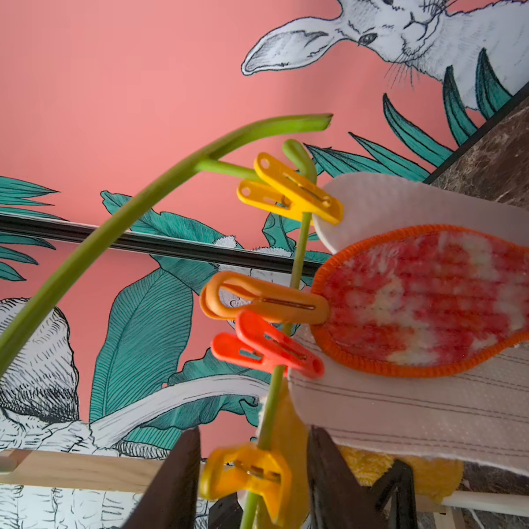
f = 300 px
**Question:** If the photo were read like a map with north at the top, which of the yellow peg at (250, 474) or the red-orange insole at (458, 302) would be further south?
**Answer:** the yellow peg

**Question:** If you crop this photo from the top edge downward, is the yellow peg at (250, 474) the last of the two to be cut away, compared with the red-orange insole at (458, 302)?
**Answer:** yes

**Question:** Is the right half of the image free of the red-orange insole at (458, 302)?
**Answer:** no

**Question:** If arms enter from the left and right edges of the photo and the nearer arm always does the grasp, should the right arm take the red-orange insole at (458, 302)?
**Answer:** yes

